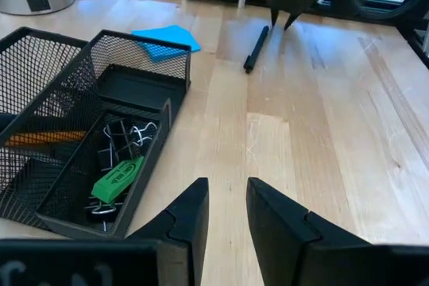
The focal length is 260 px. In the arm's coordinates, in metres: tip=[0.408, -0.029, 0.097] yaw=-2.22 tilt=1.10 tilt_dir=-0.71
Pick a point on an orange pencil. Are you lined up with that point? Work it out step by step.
Orange pencil: pixel (21, 138)
Where the gripper would land if lowered straight down: (196, 267)
Gap right in the picture ~ -0.103 m
Gap up in the picture ~ 0.035 m
Picture right, in the arm's axes = (cos(yaw), sin(yaw)) = (cos(-2.22), sin(-2.22)) = (-0.605, -0.797)
Picture up, in the arm's axes = (-sin(yaw), cos(yaw)) = (0.797, -0.605)
Move = gap right * picture right + gap up * picture up = -0.103 * (-0.605, -0.797) + 0.035 * (0.797, -0.605) = (0.090, 0.061) m
Goal = tip + move = (0.408, -0.029) + (0.090, 0.061) = (0.498, 0.032) m
Length of the move = sqrt(0.090**2 + 0.061**2) = 0.109 m
Lined up (within 0.02 m)? 0.109 >= 0.02, so no
